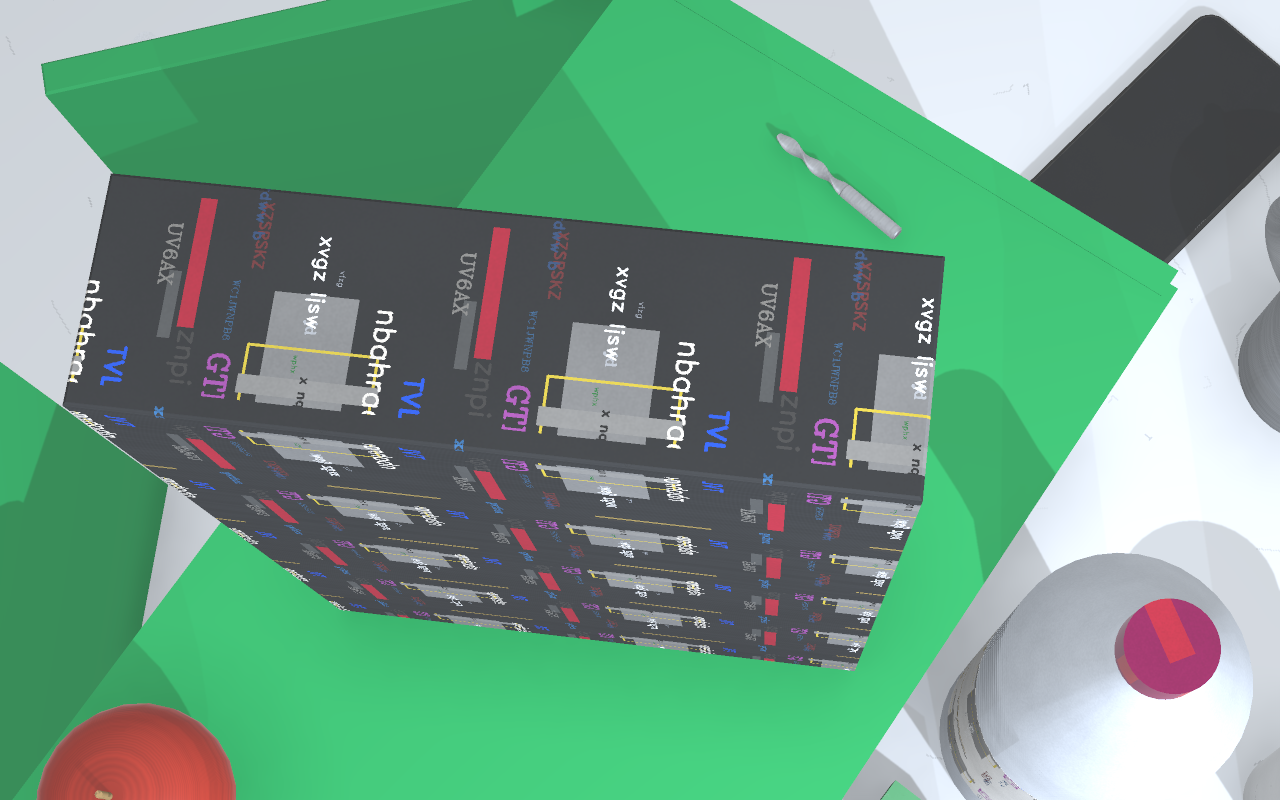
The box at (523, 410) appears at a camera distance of 41.2 cm.
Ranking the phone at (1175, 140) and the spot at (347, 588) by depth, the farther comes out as the phone at (1175, 140).
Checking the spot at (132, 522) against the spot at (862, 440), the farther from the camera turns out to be the spot at (132, 522).
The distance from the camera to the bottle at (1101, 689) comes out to 63.2 cm.
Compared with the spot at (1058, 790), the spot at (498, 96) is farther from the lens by 15.9 cm.
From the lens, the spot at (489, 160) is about 91.5 cm away.
